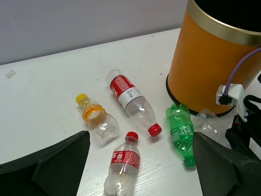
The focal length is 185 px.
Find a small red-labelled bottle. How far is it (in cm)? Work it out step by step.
Location: (122, 167)
Edge pixels: (110, 163), (138, 171)
Apparent size = √((138 - 110)² + (171 - 163)²) = 29 px
True size ≈ 6.3 cm
Distance = focal length × true size / apparent size = 185 × 6.3 / 29 = 40.2 cm
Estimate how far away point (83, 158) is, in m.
0.136
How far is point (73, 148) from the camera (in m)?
0.117
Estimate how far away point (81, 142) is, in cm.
13.1
